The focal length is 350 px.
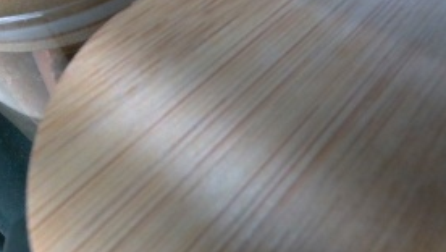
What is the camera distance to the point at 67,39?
0.07 meters

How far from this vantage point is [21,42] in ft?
0.23

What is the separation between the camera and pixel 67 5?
0.06 m

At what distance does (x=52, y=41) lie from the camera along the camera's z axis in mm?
70

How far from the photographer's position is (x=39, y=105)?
0.287 feet

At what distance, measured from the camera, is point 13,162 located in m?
0.14

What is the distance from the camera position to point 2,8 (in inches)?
2.39

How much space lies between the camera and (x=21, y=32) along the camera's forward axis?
0.218ft
